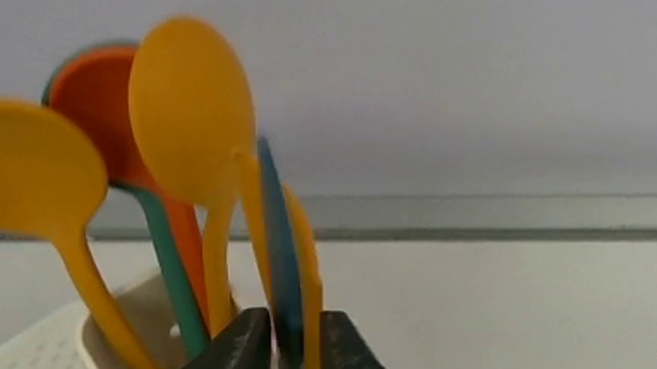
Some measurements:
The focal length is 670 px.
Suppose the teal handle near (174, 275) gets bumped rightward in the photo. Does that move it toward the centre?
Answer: yes
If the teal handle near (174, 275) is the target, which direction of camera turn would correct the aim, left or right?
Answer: left
